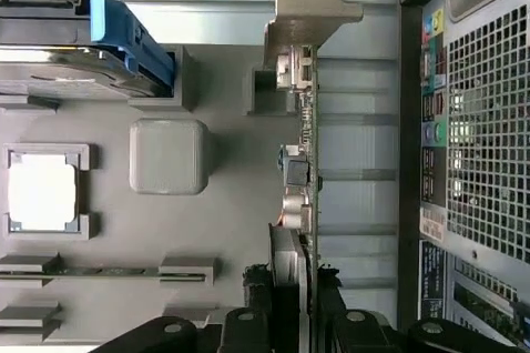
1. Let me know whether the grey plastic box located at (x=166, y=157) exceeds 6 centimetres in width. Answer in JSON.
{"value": false}
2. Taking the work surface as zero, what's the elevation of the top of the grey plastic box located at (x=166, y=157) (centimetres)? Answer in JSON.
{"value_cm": 14.2}
